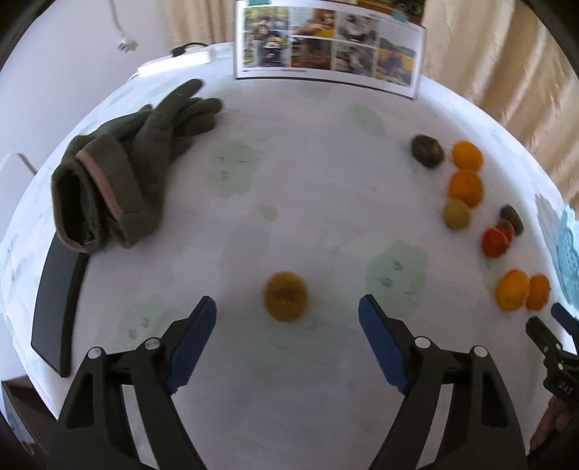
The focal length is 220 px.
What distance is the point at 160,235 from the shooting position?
5.74 inches

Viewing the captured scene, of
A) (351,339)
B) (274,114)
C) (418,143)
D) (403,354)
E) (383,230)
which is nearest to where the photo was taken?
(403,354)

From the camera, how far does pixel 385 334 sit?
79 mm

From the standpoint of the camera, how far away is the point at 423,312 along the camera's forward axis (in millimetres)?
125

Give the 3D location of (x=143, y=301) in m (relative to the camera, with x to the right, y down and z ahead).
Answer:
(-0.097, 0.042, 0.123)

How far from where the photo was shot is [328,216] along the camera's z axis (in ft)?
0.514

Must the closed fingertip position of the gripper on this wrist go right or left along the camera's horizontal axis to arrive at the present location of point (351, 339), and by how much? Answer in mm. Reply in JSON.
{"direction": "right", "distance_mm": 38}

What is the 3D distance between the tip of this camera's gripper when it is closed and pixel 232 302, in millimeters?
33

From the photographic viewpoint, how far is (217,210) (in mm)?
157

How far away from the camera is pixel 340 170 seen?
0.178 meters

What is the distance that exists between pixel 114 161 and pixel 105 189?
26 mm

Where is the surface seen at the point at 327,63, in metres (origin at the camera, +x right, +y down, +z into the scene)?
(0.058, -0.258, 0.248)

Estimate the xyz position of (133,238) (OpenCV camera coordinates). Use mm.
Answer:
(-102, -1, 122)

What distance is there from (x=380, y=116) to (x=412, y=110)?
8.2 cm

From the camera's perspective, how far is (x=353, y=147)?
7.62 inches

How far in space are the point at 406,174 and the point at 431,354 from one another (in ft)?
0.556

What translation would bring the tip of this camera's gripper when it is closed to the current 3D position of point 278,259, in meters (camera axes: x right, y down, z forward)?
(-0.006, -0.022, 0.011)

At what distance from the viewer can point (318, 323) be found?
0.405 ft

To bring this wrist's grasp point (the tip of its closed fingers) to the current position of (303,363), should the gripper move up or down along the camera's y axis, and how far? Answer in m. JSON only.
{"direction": "down", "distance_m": 0.036}

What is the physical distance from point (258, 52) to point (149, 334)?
358 millimetres

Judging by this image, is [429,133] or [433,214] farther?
[429,133]

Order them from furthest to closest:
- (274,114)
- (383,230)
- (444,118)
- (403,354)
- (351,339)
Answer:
(444,118) → (274,114) → (383,230) → (351,339) → (403,354)

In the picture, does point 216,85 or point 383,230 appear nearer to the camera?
point 383,230

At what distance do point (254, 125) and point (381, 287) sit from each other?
18.8 centimetres

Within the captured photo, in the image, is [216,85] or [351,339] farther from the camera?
[216,85]

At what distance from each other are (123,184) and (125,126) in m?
0.090

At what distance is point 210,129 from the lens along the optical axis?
0.201 m
